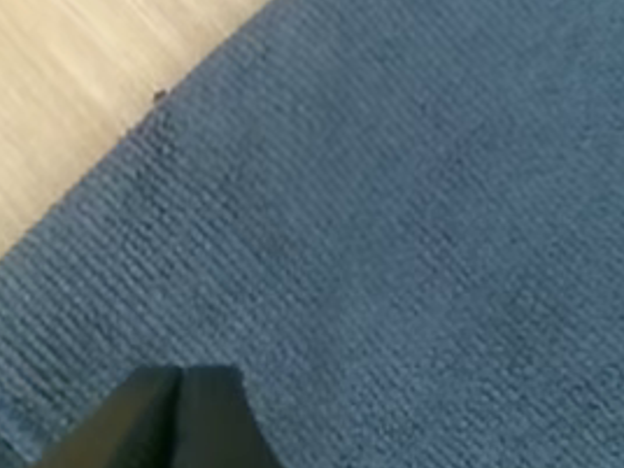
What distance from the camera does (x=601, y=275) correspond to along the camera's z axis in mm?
177

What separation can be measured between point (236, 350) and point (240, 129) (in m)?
0.041

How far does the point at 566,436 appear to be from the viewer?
0.562 feet

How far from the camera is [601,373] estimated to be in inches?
6.85

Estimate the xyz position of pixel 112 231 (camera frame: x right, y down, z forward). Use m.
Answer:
(-0.036, -0.001, 0.162)

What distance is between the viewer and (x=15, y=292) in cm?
15.7

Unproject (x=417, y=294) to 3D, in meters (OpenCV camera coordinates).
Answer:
(0.020, 0.011, 0.172)

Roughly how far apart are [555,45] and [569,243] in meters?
0.040

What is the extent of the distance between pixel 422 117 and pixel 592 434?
0.067 metres

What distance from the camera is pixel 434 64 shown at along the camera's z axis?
177 mm

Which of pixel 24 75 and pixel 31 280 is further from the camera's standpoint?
pixel 24 75

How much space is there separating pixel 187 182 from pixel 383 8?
5.3 centimetres

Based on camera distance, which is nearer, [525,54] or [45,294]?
[45,294]

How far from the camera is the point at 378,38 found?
0.176 meters

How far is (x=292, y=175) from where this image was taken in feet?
0.556

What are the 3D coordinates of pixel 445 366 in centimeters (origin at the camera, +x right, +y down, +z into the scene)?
(2.5, 2.4, 17.1)

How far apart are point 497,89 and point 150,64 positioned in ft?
0.230

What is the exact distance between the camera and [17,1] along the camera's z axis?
0.182 metres

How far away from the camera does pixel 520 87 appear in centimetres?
17.9

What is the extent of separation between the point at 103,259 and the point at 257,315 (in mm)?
29
